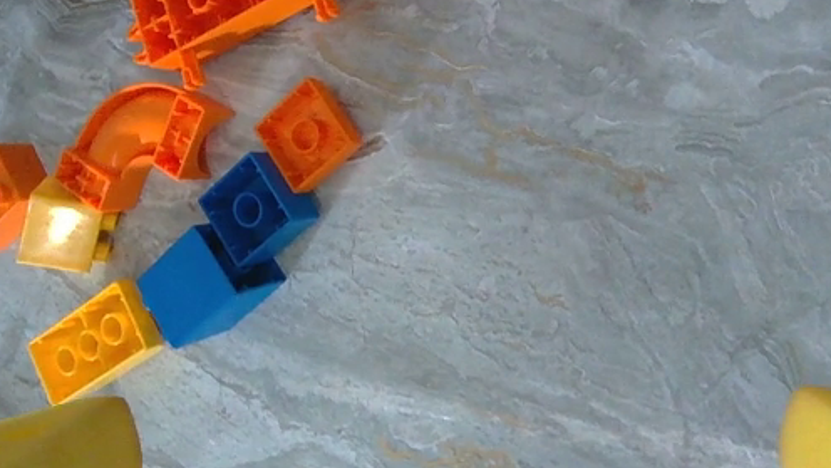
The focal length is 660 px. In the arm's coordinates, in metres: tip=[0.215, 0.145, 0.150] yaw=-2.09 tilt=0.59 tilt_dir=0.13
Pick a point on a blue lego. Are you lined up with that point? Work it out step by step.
Blue lego: at (255, 213)
Spot straight below the gripper: (609, 287)
Gap right in the image ≈ -0.128 m
Gap up in the image ≈ 0.026 m
Image right, in the arm's axes = (cos(yaw), sin(yaw)) = (cos(-2.09), sin(-2.09)) = (-0.496, -0.868)
Image up, in the arm's axes = (-sin(yaw), cos(yaw)) = (0.868, -0.496)
Move = gap right × image right + gap up × image up = -0.128 × (-0.496, -0.868) + 0.026 × (0.868, -0.496) = (0.086, 0.098) m
Goal = tip + move = (0.215, 0.145) + (0.086, 0.098) = (0.301, 0.243) m
Length of the move = √(0.086² + 0.098²) = 0.130 m
Lined up (within 0.02 m)? 0.130 ≥ 0.02, so no
